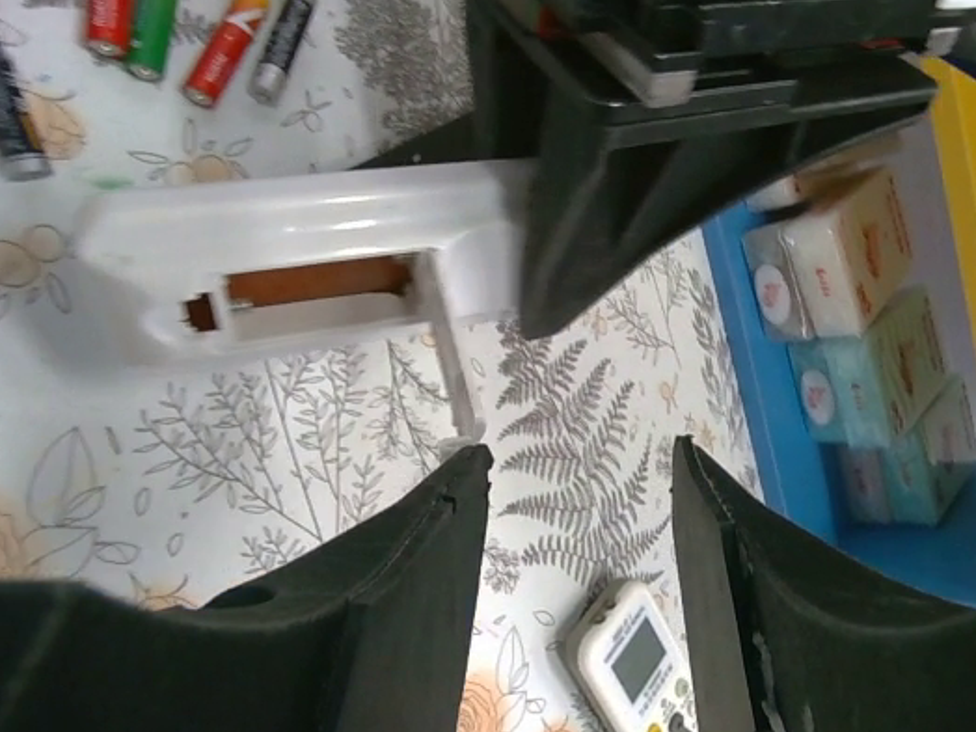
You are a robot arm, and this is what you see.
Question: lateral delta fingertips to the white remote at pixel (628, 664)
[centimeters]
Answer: 2.0 centimeters to the right

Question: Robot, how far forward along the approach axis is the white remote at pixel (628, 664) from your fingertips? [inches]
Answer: Approximately 0.8 inches

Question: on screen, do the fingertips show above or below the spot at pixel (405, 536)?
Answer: Above

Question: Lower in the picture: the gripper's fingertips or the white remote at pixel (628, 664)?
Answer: The white remote at pixel (628, 664)

